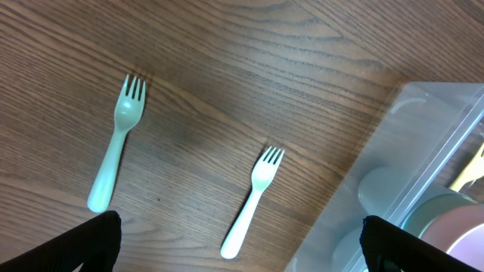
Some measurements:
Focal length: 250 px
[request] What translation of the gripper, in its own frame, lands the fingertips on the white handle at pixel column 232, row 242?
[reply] 1.2 centimeters left, 17.5 centimeters down, 14.0 centimeters forward
